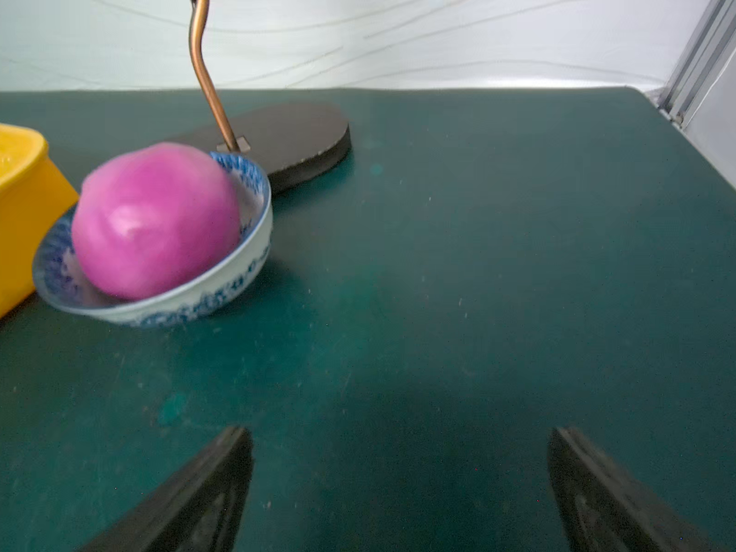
Q: Okay, the surface at <464, 480> versus the surface at <233, 410>: which one's closer to the camera?
A: the surface at <464, 480>
Q: Okay, the pink ball at <152, 219> versus the surface at <652, 155>: which one's closer to the camera?
A: the pink ball at <152, 219>
Q: Okay, the surface at <653, 214> versus the surface at <692, 275>: which one's closer to the camera?
A: the surface at <692, 275>
Q: Okay, the surface at <721, 109> versus the surface at <376, 489>: which one's closer to the camera?
A: the surface at <376, 489>
Q: Please compute the straight-line distance between the surface at <233, 410> and the surface at <653, 214>.
A: 0.318 meters
